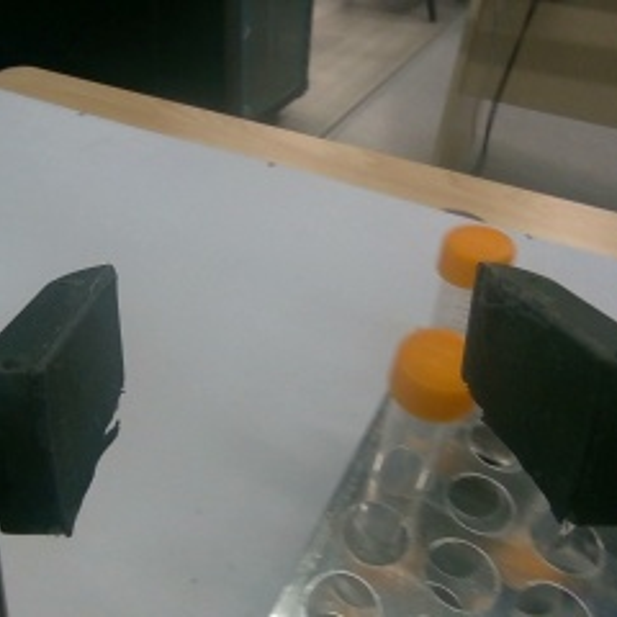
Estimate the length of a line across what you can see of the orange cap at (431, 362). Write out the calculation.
Actual span ≈ 2.1 cm
Edges: (431, 330), (431, 420)
Span in pixels = 420 − 330 = 90 px
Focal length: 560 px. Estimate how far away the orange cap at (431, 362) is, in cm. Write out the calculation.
Depth = focal length × actual span / span in pixels = 560 × 2.1 / 90 = 13.1 cm
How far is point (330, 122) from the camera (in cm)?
214.9
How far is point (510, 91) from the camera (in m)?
1.397
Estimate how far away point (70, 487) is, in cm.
7.5
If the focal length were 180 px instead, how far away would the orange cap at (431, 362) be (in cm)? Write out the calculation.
Depth = focal length × actual span / span in pixels = 180 × 2.1 / 90 = 4.2 cm
